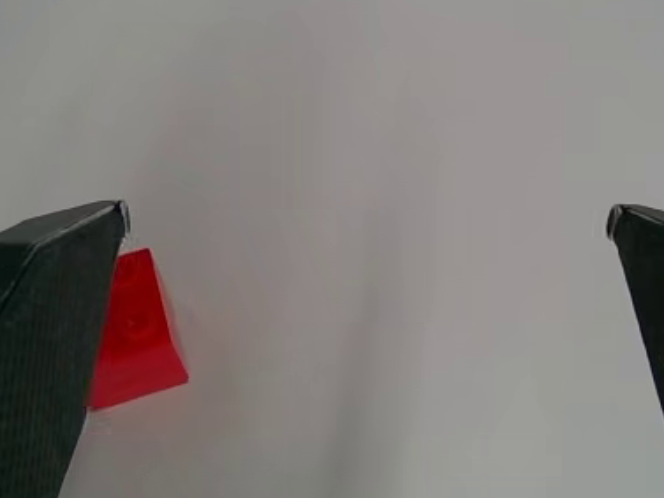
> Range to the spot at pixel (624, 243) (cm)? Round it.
Roughly 10 cm.
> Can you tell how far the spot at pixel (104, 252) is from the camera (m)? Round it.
It's 0.09 m away.
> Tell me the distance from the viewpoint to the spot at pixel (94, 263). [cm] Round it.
Approximately 9 cm.
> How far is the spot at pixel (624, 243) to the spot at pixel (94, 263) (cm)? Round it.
My estimate is 7 cm.
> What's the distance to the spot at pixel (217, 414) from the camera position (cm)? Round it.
That's 22 cm.
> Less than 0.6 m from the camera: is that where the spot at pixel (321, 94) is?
Yep
